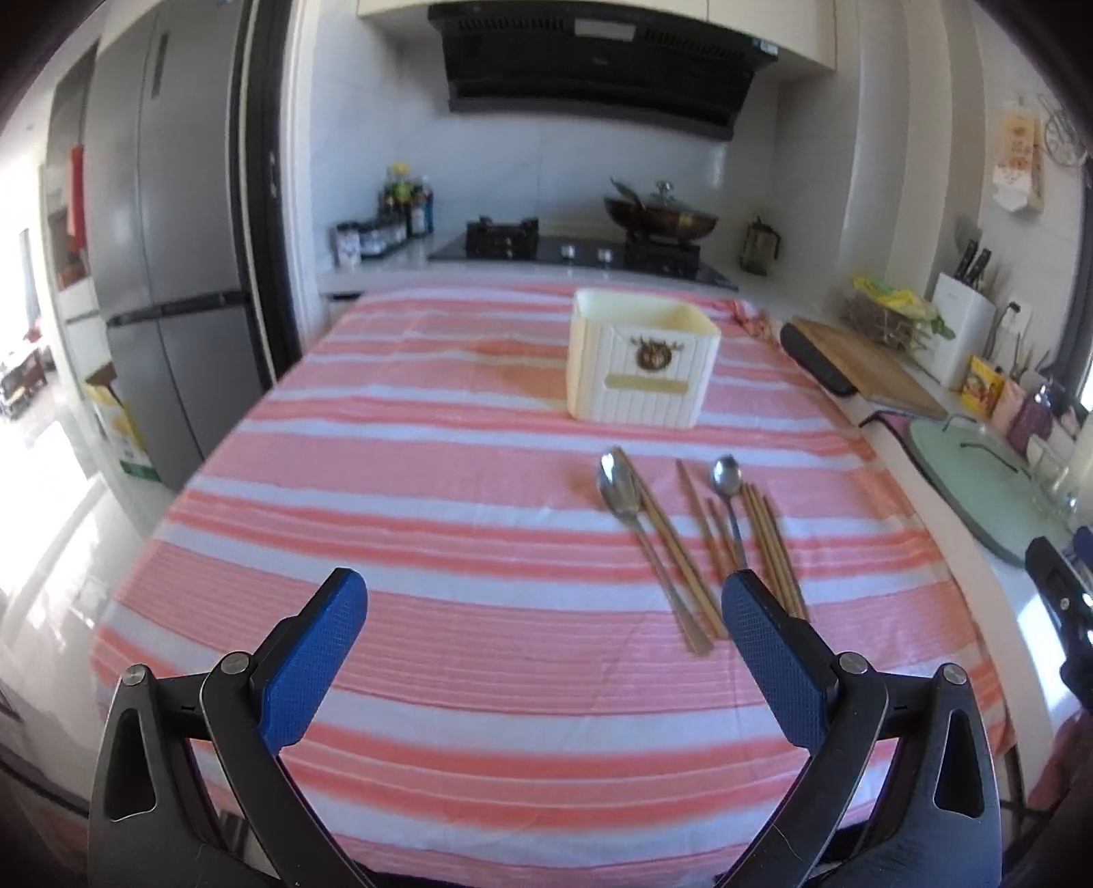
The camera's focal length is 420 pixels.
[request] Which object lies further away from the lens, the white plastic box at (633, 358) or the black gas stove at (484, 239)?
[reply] The black gas stove
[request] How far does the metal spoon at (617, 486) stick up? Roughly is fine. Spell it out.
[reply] Twenty-four millimetres
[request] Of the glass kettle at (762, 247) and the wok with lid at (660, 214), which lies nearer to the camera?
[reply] The wok with lid
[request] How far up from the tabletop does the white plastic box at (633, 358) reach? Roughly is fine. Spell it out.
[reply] One hundred nineteen millimetres
